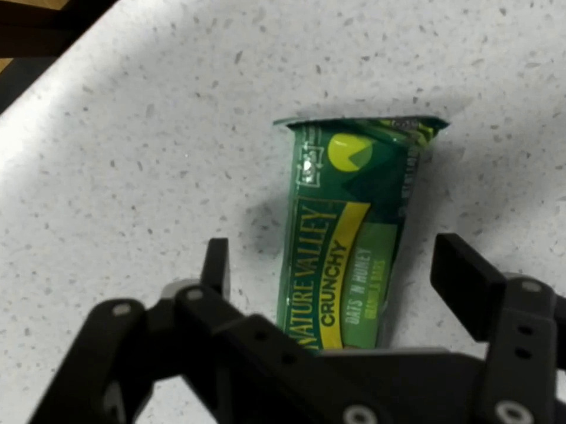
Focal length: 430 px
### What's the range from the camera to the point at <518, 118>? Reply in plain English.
Relative to the camera, the point at <518, 118> sits at a depth of 163 millimeters.

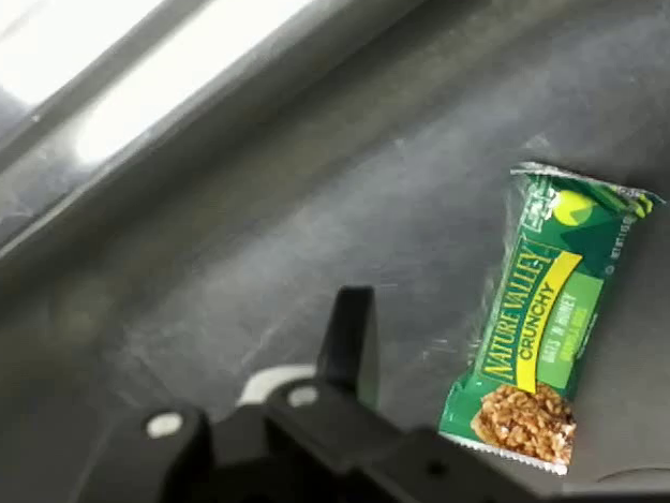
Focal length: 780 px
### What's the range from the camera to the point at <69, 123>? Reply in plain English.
Relative to the camera, the point at <69, 123> sits at a depth of 209 millimeters.

